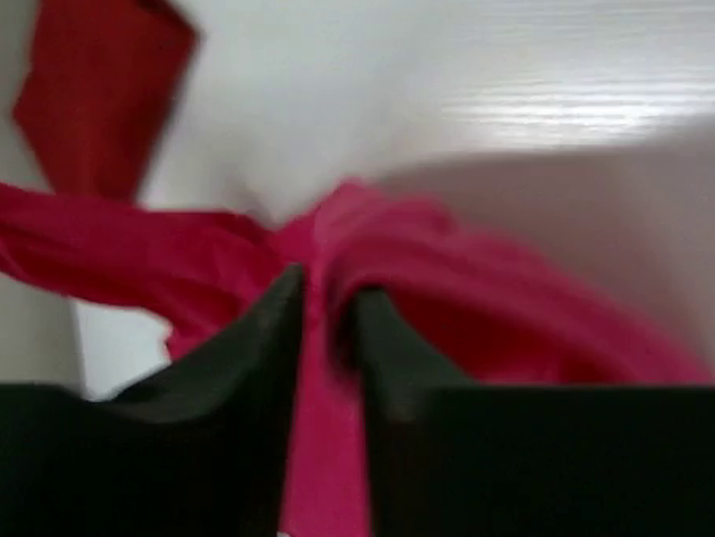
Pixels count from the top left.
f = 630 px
- left or right of the gripper, the crimson cloth seen at (112, 46)?
- Left.
- Where along the depth axis is the crimson cloth seen at (112, 46), counting from the camera?
- Roughly 52.0 centimeters.
